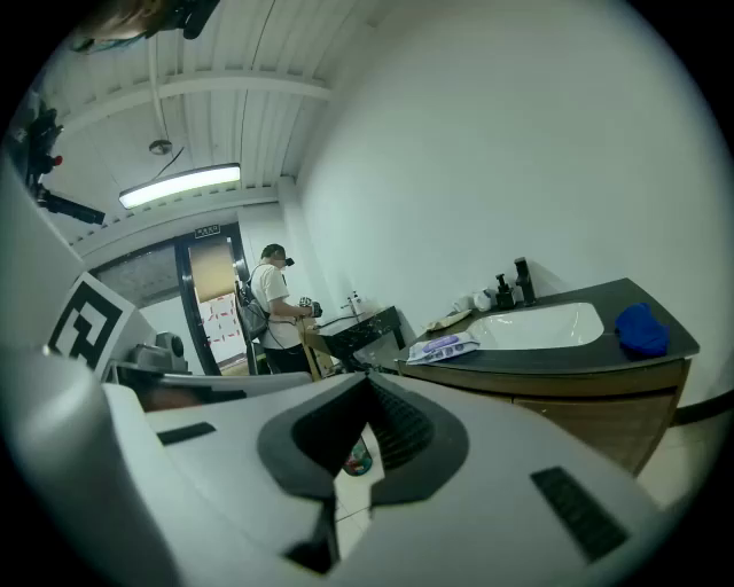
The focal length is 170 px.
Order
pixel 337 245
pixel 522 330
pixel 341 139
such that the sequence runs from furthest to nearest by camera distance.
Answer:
pixel 337 245 > pixel 341 139 > pixel 522 330

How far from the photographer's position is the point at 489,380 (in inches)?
12.74

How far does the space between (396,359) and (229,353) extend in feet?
7.264

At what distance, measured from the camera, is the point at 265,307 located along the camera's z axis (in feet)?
3.305

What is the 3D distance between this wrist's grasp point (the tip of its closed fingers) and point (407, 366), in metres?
0.506

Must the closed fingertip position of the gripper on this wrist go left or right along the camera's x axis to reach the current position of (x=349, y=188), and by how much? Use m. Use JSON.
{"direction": "left", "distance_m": 0.132}

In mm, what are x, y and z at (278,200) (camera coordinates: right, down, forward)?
(-1213, -1212, 2053)

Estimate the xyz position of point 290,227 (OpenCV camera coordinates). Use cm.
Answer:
(-92.5, -74.4, 192.7)

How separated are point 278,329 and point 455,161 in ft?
4.464

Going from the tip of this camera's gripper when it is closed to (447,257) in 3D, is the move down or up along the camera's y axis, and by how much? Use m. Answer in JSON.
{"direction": "up", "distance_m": 0.209}

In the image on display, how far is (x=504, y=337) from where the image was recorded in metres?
0.439

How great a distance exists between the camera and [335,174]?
1.298 meters

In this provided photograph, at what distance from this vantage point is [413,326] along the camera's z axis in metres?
1.109

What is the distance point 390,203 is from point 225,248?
2175 millimetres

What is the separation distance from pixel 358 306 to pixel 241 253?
5.813 feet

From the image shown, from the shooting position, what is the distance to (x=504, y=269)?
23.89 inches

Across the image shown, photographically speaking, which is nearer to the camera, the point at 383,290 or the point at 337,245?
the point at 383,290

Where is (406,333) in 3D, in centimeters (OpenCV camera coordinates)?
(27.4, 30.9, 117.8)

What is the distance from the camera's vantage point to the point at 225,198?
165.1 cm

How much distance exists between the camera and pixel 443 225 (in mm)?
765

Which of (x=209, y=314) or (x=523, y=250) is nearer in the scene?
(x=523, y=250)

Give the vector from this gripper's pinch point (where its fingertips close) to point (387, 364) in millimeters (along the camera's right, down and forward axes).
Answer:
(179, 604, 1335)

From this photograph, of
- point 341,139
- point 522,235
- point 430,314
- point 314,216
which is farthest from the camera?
point 314,216

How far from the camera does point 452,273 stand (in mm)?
802

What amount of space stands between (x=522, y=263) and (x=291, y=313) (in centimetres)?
123.2

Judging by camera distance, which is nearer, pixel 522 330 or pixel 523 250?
pixel 522 330

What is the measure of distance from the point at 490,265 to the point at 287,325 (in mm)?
1212
